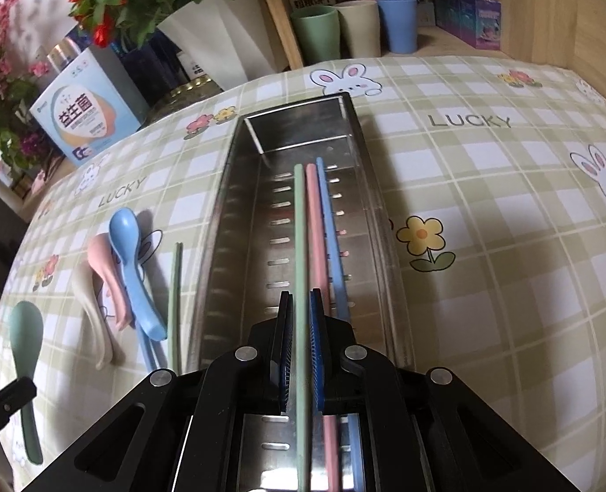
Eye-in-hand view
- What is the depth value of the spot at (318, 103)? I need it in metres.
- 0.200 metres.
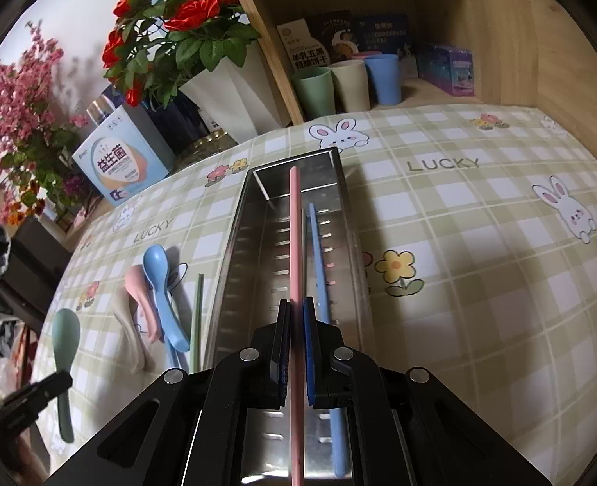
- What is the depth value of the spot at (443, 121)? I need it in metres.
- 0.282 metres.
